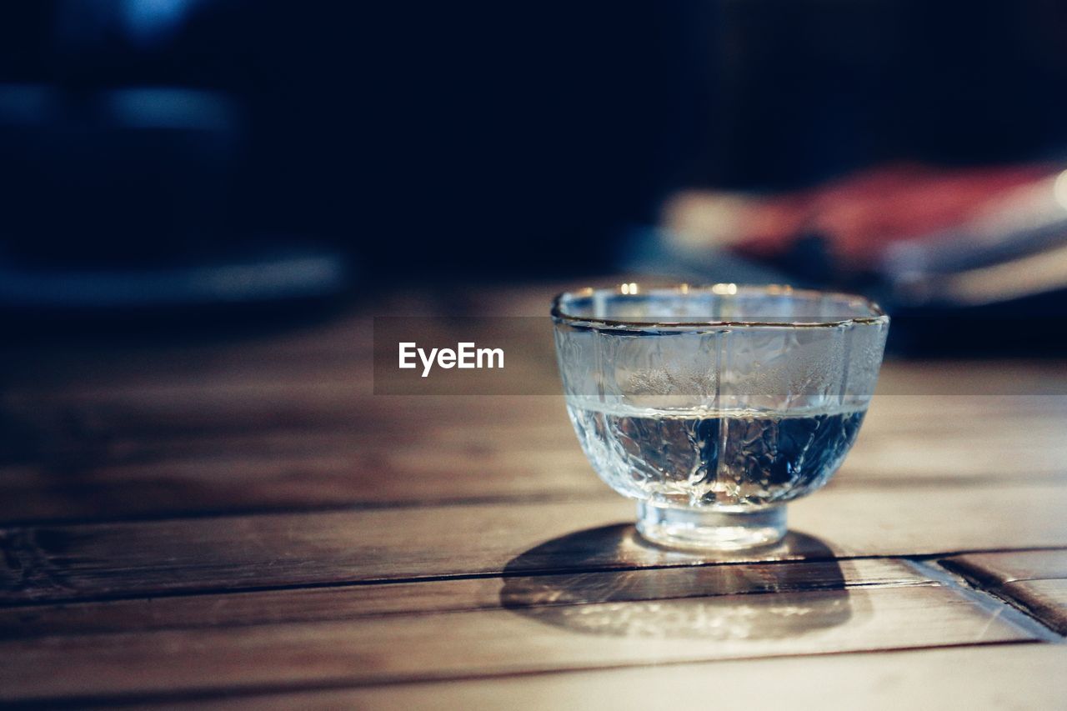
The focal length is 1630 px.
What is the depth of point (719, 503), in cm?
32.5
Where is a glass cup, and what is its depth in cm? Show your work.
Pixel: (715, 399)
Opposite edges: (568, 403), (872, 393)
Size in pixels = sqrt((872 - 568)**2 + (403 - 393)**2) = 304 px
Real size ~ 6.0 cm
Depth = focal length * real size / size in pixels = 1630 * 6.0 / 304 = 32.2 cm
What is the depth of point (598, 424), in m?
0.33
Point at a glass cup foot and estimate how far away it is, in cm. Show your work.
Pixel: (709, 528)
Opposite edges: (637, 525), (784, 529)
Size in pixels = sqrt((784 - 637)**2 + (529 - 525)**2) = 147 px
Real size ~ 3.0 cm
Depth = focal length * real size / size in pixels = 1630 * 3.0 / 147 = 33.3 cm
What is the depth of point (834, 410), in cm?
32.1
